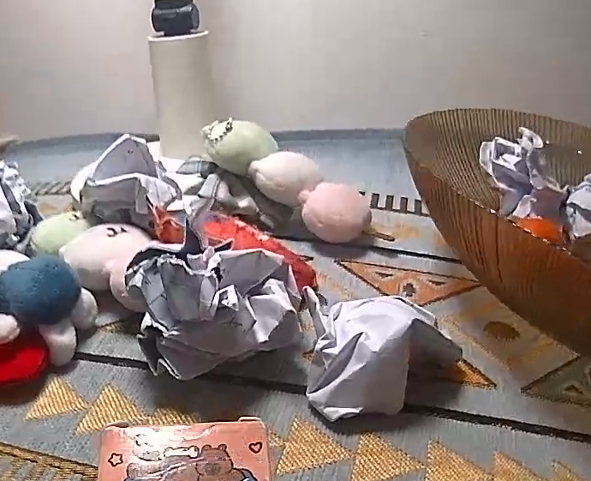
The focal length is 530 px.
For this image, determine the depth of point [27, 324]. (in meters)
~0.20 m

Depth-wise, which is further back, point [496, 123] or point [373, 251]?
point [496, 123]

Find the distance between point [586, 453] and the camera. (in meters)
~0.18 m

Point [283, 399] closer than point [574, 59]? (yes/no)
yes

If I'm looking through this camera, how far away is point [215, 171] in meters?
~0.34 m

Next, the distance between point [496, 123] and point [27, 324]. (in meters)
~0.33 m

